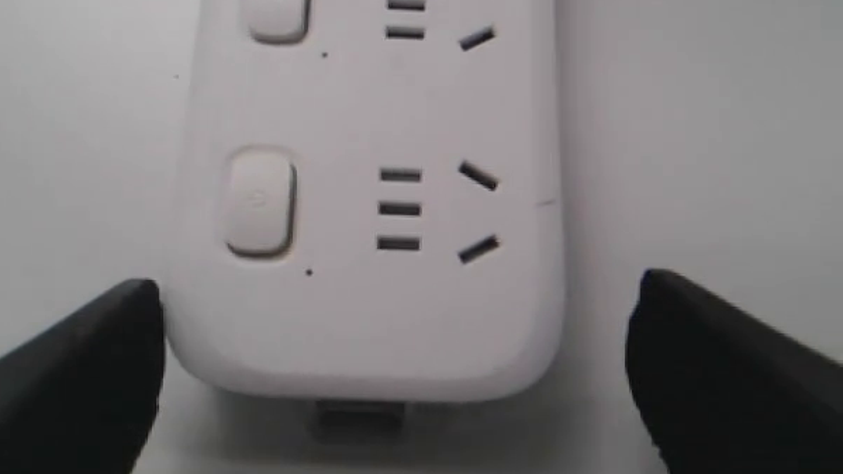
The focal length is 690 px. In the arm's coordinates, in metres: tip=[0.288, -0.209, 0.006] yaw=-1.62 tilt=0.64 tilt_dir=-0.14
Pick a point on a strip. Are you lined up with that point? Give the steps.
Strip: at (377, 142)
Spot straight below the gripper: (399, 351)
Offset right in the picture: about -0.004 m
Offset up in the picture: about 0.038 m
Picture right, in the arm's axes = (cos(yaw), sin(yaw)) = (cos(-1.62), sin(-1.62)) = (-0.049, -0.999)
Picture up, in the arm's axes = (-sin(yaw), cos(yaw)) = (0.999, -0.049)
Move = offset right * picture right + offset up * picture up = -0.004 * (-0.049, -0.999) + 0.038 * (0.999, -0.049) = (0.038, 0.002) m
Goal = tip + move = (0.288, -0.209) + (0.038, 0.002) = (0.326, -0.207) m
Distance to move = sqrt(0.038^2 + 0.002^2) = 0.038 m
Lined up (within 0.02 m)? 0.038 >= 0.02, so no
